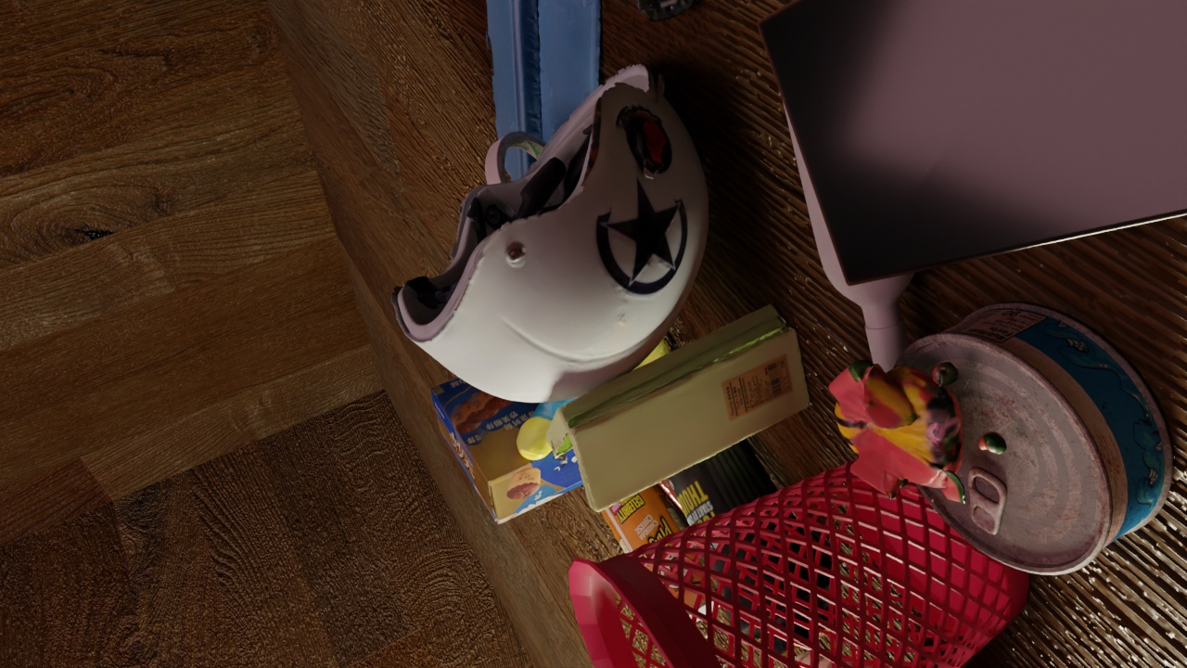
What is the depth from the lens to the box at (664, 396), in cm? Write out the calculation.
Edge pixels: (558, 444), (792, 329)
Real size across the view ~ 18.6 cm
Apparent size = sqrt((792 - 558)**2 + (444 - 329)**2) = 261 px
Focal length ~ 850 px
Depth = focal length * real size / apparent size = 850 * 18.6 / 261 = 60.6 cm
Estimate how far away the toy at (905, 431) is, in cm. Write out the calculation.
Edge pixels: (893, 368), (893, 496)
Real size across the view ~ 6.6 cm
Apparent size = 496 - 368 = 128 px
Depth = focal length * real size / apparent size = 850 * 6.6 / 128 = 43.8 cm
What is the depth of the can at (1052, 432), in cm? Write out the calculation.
Edge pixels: (923, 490), (1169, 490)
Real size across the view ~ 12.5 cm
Apparent size = 1169 - 923 = 246 px
Depth = focal length * real size / apparent size = 850 * 12.5 / 246 = 43.2 cm
